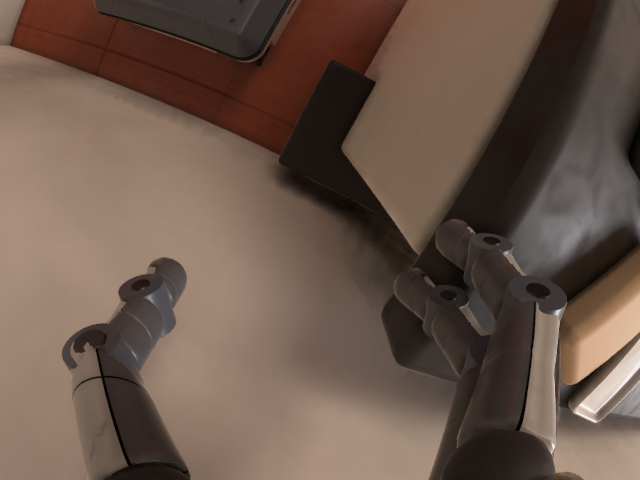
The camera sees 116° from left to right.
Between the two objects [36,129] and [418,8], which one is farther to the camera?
[418,8]

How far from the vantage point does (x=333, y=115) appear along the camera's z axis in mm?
585

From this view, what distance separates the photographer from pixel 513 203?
0.365ft

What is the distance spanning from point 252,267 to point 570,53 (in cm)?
31.2

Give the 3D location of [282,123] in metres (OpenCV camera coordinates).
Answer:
(-0.114, -0.354, 0.915)

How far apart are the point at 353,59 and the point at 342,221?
1.788 ft

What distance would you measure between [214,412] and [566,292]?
0.20 metres

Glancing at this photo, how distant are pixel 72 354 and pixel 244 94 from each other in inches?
37.47

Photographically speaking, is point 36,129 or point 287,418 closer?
point 287,418

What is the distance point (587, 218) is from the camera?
0.11 m

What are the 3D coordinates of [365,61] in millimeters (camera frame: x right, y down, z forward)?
(137, -537, 843)

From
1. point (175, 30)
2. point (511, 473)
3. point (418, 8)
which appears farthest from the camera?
point (175, 30)

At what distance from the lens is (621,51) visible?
3.09 inches

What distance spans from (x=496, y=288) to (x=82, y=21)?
1.36 m

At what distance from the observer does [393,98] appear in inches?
14.62

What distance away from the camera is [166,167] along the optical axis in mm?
433

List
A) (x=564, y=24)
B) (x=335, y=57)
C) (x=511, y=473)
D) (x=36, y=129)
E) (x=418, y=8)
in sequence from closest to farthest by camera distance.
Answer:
(x=511, y=473), (x=564, y=24), (x=36, y=129), (x=418, y=8), (x=335, y=57)

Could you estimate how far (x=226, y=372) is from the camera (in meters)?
0.19

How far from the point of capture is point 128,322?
82 millimetres

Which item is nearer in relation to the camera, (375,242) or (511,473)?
(511,473)

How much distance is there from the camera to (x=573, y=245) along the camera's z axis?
4.56 inches

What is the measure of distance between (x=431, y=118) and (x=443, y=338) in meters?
0.18

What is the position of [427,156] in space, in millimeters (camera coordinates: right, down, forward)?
(74, -57, 204)
